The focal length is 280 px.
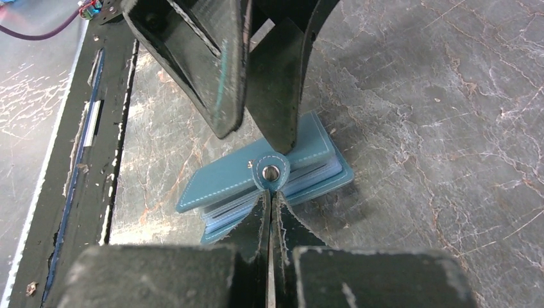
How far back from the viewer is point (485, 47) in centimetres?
19.1

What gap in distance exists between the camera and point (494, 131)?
172 millimetres

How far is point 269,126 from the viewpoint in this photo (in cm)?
17.4

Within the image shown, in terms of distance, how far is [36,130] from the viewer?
0.368 metres

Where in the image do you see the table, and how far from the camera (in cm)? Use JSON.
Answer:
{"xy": [436, 115], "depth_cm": 18.8}

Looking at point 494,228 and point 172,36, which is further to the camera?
point 494,228

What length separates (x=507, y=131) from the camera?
169mm

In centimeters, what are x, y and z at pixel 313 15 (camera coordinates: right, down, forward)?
(2.6, -8.6, 16.9)

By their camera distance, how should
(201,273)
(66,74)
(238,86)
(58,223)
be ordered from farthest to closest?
(66,74), (58,223), (238,86), (201,273)

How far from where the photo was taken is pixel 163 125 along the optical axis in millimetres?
286

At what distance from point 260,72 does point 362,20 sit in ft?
0.394

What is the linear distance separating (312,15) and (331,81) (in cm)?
6.9

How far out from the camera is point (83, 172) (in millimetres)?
306

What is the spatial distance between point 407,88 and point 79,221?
32.9cm

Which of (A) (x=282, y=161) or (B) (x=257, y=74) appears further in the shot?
(B) (x=257, y=74)

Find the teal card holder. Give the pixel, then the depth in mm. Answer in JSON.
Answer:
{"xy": [221, 185], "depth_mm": 169}

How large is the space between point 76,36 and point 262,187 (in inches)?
17.88

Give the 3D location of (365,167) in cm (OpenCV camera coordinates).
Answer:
(6.6, 0.9, 19.4)

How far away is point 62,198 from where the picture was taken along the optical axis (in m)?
0.299
